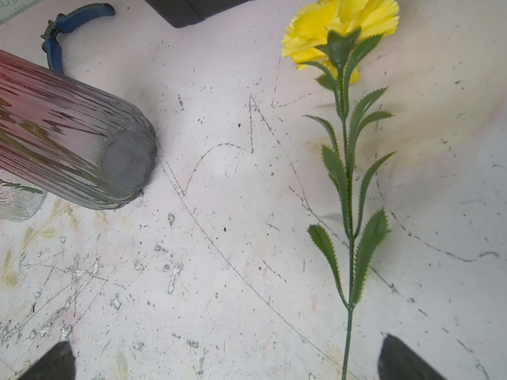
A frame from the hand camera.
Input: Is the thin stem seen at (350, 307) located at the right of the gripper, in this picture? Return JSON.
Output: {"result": true}
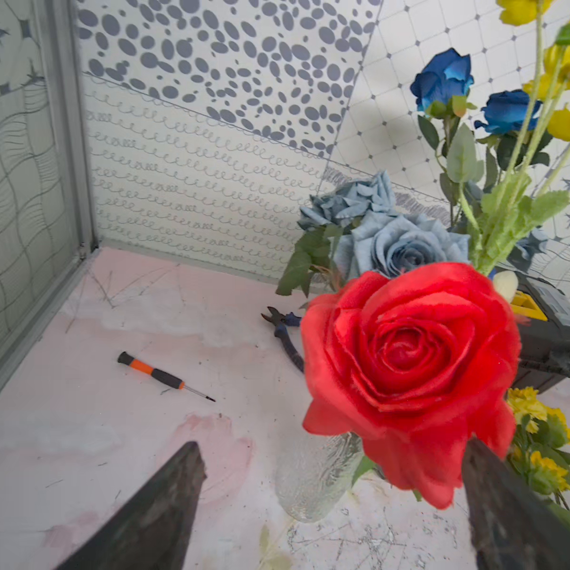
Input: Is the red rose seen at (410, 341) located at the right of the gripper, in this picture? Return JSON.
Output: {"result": true}
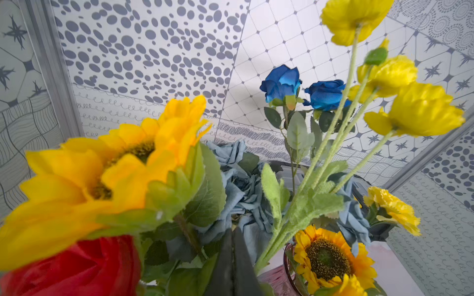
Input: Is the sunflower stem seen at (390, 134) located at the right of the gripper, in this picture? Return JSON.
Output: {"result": true}
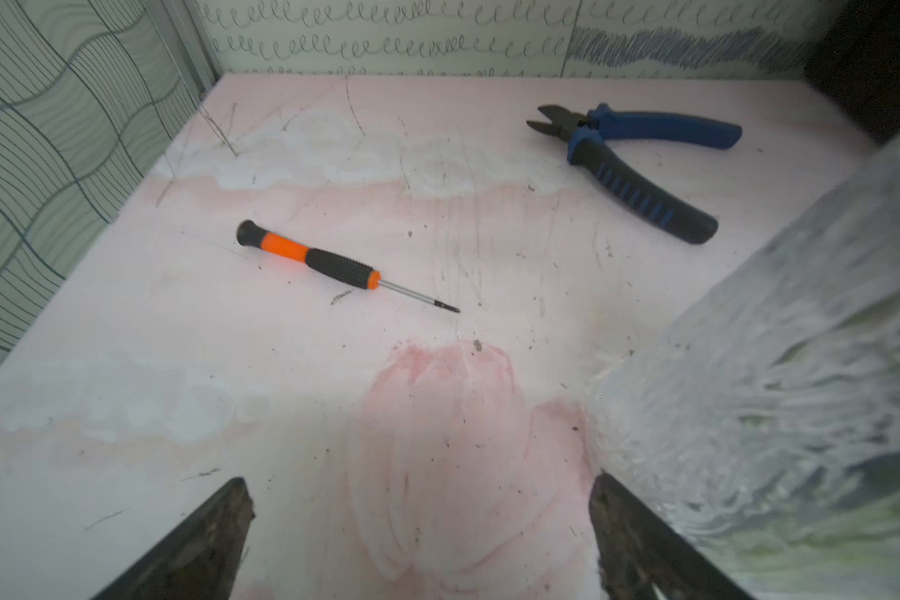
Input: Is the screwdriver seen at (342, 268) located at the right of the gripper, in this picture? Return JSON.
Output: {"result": false}
